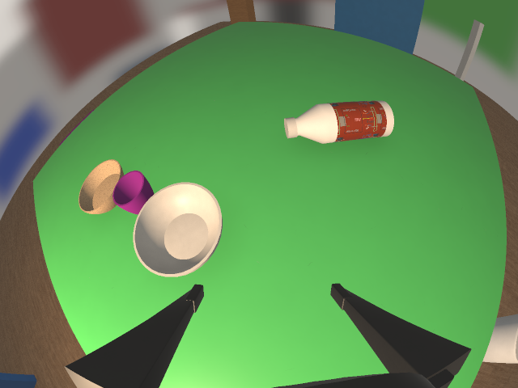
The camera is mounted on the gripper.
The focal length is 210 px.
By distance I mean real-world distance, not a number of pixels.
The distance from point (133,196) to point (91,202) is 11.0 centimetres.
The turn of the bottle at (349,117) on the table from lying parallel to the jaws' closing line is 8 deg.
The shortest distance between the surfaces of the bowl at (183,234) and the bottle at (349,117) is 13.3 centimetres.
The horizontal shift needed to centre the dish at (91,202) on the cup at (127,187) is 9.5 centimetres.
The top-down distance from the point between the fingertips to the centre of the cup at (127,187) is 23.2 centimetres.
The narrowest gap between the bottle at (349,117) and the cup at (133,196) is 20.8 centimetres.
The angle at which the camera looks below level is 59 deg.
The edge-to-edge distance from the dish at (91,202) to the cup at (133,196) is 1.4 centimetres.
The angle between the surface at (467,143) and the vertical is 90 deg.
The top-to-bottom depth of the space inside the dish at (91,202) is 2.7 centimetres.
